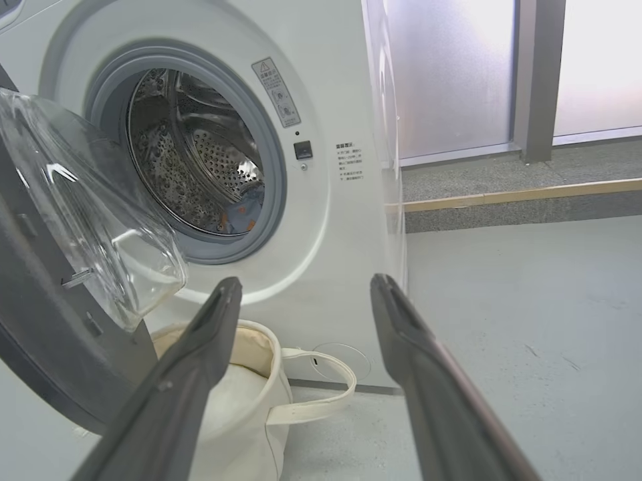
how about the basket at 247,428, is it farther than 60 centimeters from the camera no
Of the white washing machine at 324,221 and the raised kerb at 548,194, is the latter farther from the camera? yes
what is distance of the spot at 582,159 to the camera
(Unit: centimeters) Around 112.2 centimeters.
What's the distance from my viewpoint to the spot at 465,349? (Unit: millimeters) 713 millimeters from the camera.
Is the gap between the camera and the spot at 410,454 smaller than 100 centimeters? yes
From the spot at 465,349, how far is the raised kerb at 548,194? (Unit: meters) Roughly 0.625 meters.
